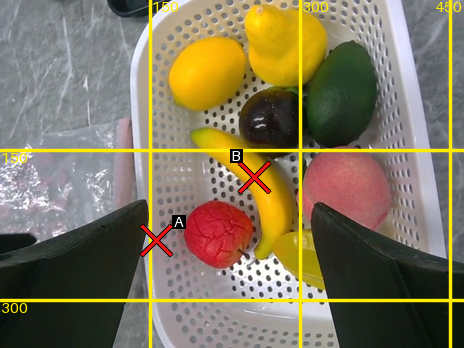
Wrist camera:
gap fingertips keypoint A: 15.4 centimetres
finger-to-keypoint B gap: 13.3 centimetres
